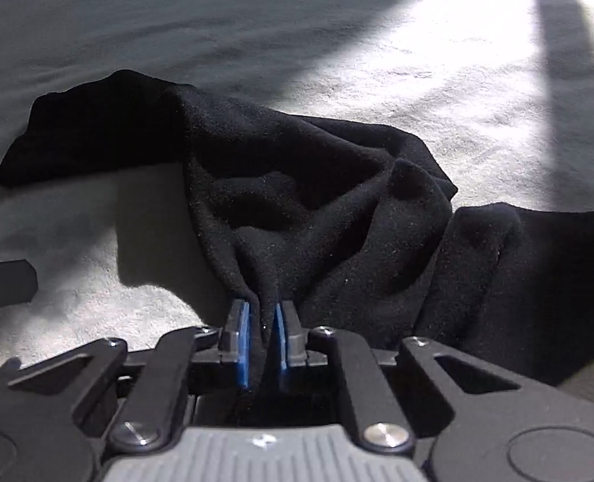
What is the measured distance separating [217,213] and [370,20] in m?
0.239

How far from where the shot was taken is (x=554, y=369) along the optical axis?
0.141m

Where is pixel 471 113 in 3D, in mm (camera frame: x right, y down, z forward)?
(108, -76, 240)

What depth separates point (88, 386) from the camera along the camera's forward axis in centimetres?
6.4

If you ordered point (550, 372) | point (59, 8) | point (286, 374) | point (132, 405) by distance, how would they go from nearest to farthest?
point (132, 405) → point (286, 374) → point (550, 372) → point (59, 8)

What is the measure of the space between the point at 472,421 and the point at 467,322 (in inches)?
3.43

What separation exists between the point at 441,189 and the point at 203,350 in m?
0.130

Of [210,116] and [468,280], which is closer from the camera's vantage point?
[468,280]

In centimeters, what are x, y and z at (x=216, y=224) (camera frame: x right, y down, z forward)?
(-3.4, -0.7, 17.8)

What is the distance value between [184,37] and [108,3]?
18.2 cm

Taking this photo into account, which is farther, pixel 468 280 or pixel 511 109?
pixel 511 109

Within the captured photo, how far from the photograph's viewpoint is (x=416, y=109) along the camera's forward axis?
0.244 m

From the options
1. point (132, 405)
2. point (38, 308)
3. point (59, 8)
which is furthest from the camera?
point (59, 8)

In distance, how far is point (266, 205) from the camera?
17.6 cm

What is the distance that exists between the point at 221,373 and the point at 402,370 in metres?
0.040

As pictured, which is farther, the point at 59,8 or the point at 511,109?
the point at 59,8

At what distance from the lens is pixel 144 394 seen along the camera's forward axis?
0.226 ft

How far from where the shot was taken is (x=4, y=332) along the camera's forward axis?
17.3cm

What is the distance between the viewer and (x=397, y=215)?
0.165 metres

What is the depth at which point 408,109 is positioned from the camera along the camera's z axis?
0.804 ft

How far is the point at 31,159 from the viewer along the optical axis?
0.773 ft

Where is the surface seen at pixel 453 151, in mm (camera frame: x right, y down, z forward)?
(87, -48, 223)

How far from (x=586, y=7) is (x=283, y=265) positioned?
45.1cm
